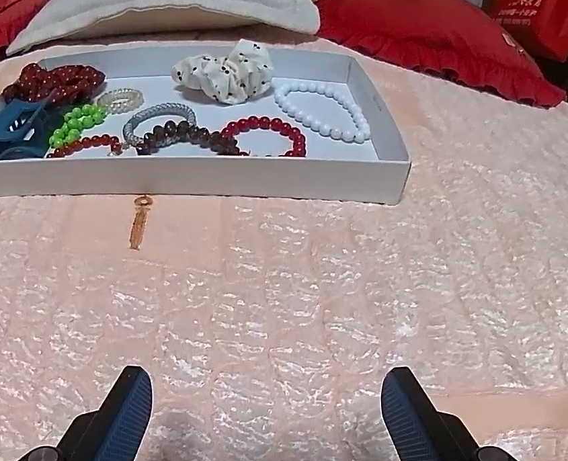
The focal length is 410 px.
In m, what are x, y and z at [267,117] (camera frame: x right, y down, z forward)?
(-0.013, -0.091, 0.325)

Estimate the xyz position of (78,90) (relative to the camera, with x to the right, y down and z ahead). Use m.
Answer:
(-0.183, -0.131, 0.327)

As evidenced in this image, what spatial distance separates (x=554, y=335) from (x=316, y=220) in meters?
0.164

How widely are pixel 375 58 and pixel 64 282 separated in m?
0.462

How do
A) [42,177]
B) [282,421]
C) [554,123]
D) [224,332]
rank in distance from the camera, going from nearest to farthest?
[282,421], [224,332], [42,177], [554,123]

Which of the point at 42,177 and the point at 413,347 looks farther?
the point at 42,177

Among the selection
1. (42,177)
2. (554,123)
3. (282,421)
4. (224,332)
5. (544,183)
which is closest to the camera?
(282,421)

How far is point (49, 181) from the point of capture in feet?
0.810

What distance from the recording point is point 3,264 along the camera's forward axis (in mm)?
203

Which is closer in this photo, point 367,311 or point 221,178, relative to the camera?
point 367,311

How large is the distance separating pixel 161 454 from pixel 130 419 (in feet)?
0.223

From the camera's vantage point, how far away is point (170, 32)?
526mm

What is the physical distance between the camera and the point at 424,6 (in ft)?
1.673

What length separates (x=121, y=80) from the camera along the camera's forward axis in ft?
1.273

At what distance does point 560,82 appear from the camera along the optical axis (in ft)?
3.113

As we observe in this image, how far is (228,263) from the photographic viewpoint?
8.71 inches

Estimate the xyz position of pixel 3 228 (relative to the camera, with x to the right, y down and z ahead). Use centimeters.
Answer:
(-18.1, -0.5, 22.5)

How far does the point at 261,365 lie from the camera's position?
0.585 ft

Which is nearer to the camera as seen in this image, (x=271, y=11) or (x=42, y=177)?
(x=42, y=177)

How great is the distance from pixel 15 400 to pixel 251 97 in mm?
312

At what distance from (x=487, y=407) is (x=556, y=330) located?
0.264 feet

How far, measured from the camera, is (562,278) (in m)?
0.238

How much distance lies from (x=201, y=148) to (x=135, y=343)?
0.544 feet
